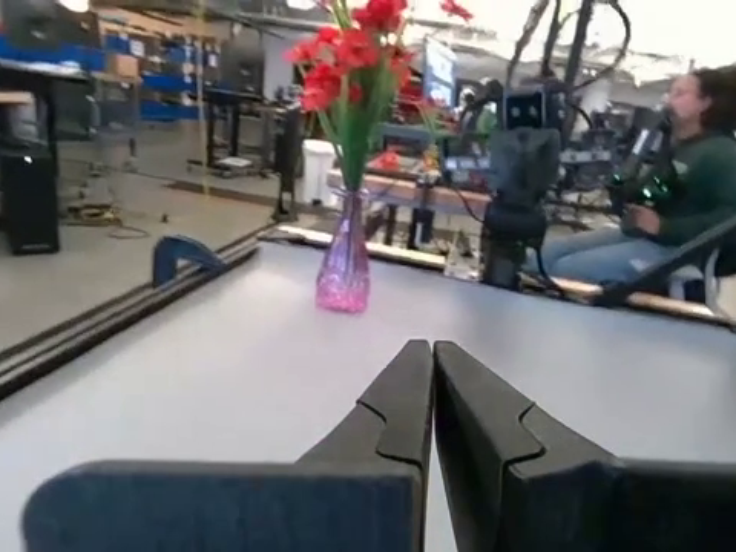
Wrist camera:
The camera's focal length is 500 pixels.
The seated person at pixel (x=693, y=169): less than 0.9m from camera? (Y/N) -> N.
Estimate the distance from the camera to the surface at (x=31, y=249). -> About 2.96m.
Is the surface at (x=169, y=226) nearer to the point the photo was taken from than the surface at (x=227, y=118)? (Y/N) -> Y.
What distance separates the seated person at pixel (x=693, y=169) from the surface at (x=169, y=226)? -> About 3.34m.
